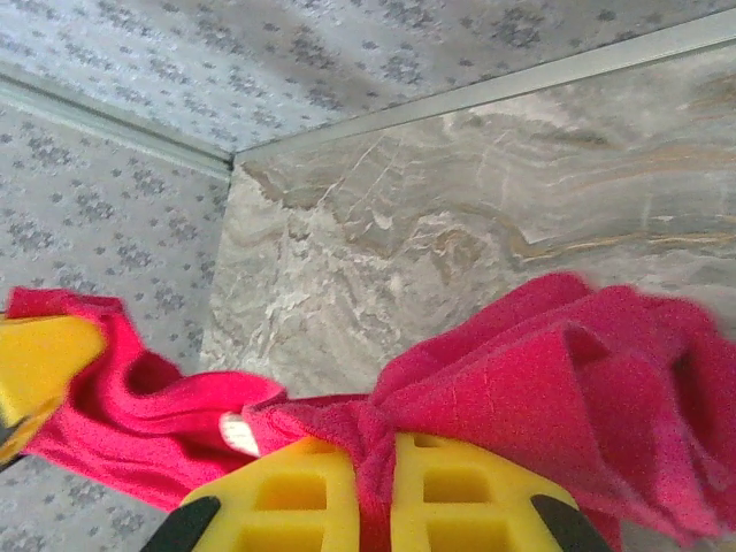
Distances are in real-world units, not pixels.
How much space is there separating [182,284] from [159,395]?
619mm

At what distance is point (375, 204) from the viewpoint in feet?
1.530

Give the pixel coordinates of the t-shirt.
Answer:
[518, 381]

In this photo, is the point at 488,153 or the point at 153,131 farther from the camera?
the point at 153,131

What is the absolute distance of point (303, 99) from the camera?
51.1 centimetres

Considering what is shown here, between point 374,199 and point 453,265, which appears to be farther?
point 374,199

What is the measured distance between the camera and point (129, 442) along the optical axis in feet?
0.499

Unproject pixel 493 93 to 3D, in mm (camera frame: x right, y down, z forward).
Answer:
(109, -161, 393)

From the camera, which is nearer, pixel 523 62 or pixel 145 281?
pixel 523 62

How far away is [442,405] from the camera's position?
0.080m

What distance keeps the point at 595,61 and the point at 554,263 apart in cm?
15.5

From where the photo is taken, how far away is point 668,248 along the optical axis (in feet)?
0.913

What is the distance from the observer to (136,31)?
0.424 m

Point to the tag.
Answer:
(236,431)

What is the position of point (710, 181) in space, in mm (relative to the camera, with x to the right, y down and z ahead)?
(206, -58, 269)

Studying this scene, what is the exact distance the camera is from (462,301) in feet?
1.232

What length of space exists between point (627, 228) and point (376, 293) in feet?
0.742

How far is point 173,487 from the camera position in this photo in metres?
0.153

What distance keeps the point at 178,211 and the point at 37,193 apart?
0.188 m
